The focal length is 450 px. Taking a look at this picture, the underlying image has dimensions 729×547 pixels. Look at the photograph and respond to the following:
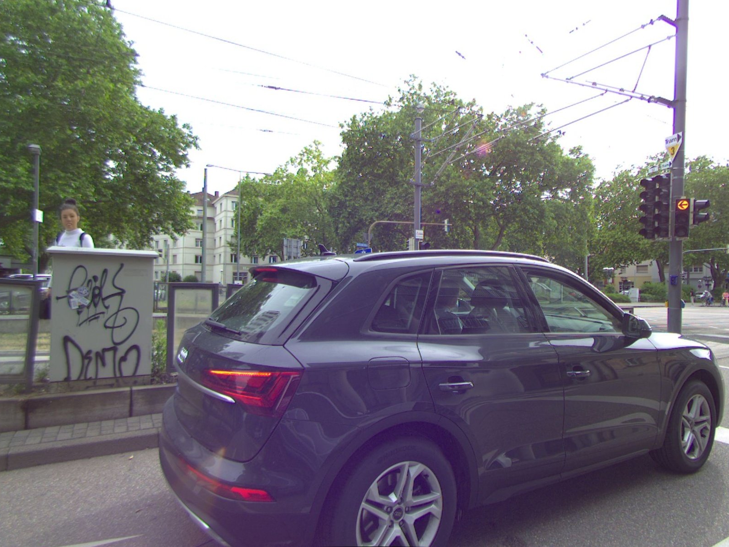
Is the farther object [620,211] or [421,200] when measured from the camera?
[620,211]

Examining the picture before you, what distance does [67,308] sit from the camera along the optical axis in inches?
159

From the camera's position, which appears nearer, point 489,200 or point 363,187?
point 489,200

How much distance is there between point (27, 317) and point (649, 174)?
1127 cm

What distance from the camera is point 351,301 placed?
2.18m

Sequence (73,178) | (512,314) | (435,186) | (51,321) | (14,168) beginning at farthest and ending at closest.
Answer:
(435,186) > (73,178) > (14,168) > (51,321) > (512,314)

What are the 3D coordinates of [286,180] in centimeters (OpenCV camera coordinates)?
(-925, -1070, 5406)

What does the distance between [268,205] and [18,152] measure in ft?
123

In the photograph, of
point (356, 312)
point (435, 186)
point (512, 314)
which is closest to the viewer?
point (356, 312)

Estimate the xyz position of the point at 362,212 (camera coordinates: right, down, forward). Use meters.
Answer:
(-0.17, -5.73, 44.20)

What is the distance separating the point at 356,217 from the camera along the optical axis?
52187mm

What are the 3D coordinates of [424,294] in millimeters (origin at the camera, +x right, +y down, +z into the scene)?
(321, 109, 2372)

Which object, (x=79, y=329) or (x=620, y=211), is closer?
(x=79, y=329)

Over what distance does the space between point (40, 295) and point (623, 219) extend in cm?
8305

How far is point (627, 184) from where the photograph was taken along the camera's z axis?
2990 inches

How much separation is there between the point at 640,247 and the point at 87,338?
88066 mm

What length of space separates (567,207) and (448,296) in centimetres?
3970

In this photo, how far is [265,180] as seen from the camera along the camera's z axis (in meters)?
64.8

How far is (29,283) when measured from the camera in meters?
3.91

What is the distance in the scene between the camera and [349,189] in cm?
4709

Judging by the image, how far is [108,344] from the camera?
413 centimetres

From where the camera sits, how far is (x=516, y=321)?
269 centimetres

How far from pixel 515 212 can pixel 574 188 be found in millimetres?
6112
